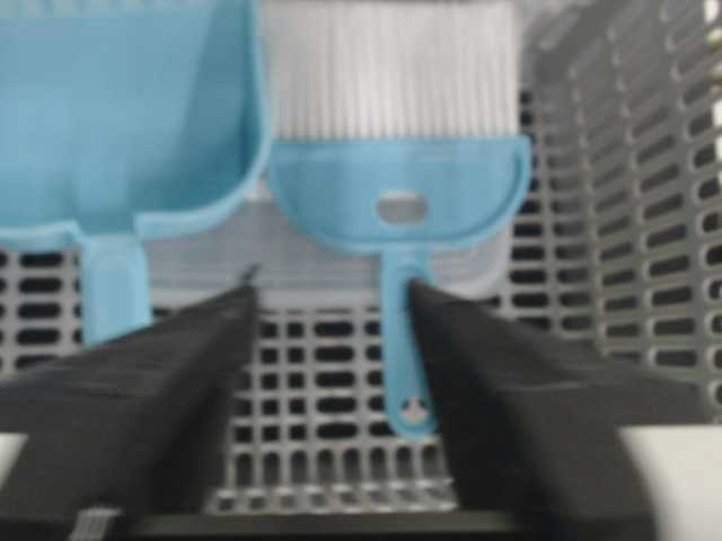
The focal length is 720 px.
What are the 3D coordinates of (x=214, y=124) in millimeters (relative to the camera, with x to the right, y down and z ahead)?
(-63, -67, 341)

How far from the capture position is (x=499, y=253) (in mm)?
339

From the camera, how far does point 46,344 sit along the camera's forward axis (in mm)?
394

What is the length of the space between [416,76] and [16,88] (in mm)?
191

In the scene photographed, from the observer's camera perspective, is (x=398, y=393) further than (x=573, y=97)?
No

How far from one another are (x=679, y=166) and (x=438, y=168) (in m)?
0.116

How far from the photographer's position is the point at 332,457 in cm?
39.5

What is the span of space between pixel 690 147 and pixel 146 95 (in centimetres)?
25.9

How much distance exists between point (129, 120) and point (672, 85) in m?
0.265

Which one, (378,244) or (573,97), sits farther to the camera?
(573,97)

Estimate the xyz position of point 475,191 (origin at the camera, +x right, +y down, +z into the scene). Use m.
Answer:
(0.061, -0.036, 0.342)

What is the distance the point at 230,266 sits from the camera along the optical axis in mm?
333

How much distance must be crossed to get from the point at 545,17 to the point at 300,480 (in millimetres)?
300

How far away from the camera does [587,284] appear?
41.4cm

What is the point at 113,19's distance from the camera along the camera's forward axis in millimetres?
343

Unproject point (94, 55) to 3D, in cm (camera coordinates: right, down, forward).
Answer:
(-12.1, -10.0, 34.0)

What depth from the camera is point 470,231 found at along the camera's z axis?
1.090 ft

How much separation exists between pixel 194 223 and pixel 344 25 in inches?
5.08

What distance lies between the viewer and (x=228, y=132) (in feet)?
1.116

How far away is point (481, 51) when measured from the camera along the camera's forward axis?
0.362m
